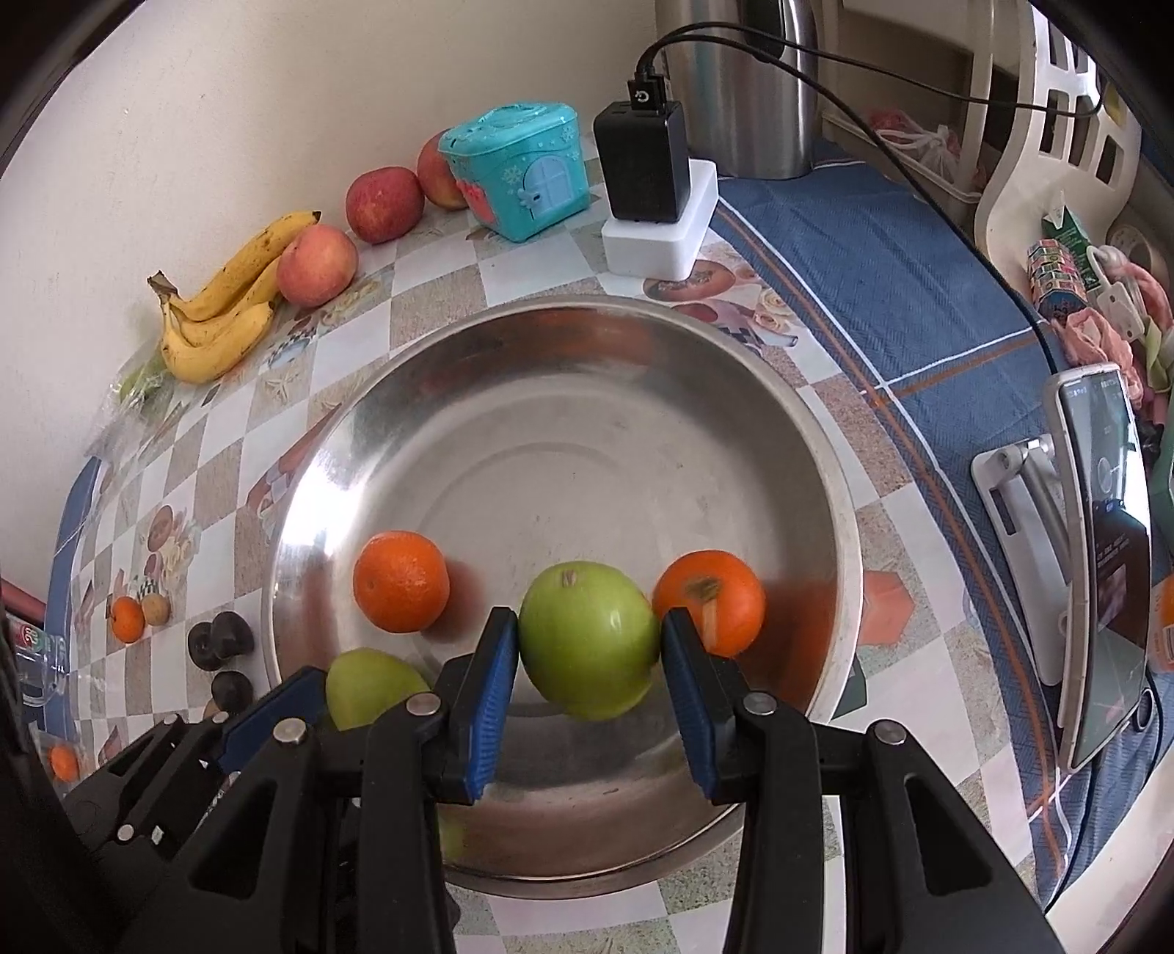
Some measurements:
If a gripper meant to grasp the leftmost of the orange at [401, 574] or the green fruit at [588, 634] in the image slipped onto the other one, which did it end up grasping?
the green fruit
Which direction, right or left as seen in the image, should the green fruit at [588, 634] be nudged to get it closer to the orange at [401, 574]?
left
